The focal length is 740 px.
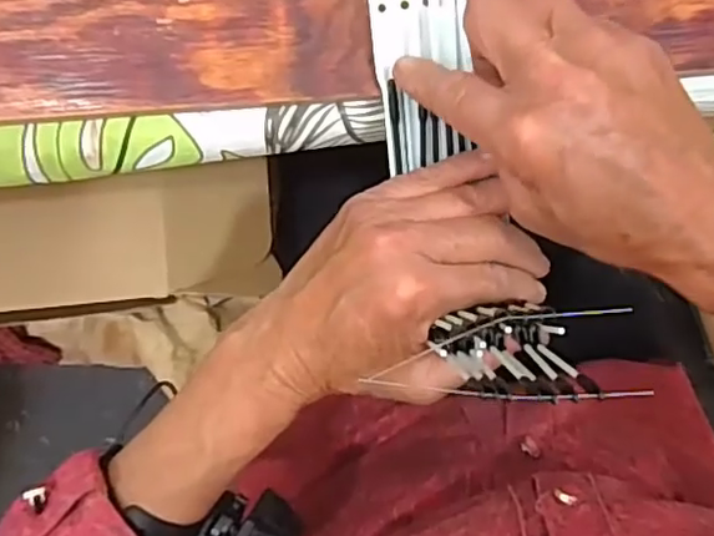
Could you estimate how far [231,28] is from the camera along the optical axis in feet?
1.093

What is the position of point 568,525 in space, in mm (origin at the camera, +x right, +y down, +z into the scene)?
(81, 94, 279)

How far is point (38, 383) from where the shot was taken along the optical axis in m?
1.127

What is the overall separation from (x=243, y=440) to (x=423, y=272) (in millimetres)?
117

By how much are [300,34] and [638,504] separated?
249 millimetres

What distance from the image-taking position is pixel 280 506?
0.387 meters

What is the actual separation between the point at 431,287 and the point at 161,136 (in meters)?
0.149

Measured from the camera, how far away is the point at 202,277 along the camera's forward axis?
48.8 cm

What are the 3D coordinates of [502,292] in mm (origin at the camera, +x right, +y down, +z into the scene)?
(67, 9, 326)

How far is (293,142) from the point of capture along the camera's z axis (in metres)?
0.360

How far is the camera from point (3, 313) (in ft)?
1.503

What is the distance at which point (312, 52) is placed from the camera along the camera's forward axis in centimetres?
33.6

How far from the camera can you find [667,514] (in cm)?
29.9

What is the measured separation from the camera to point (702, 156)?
262 millimetres

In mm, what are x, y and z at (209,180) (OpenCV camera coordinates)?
(-94, -61, 493)
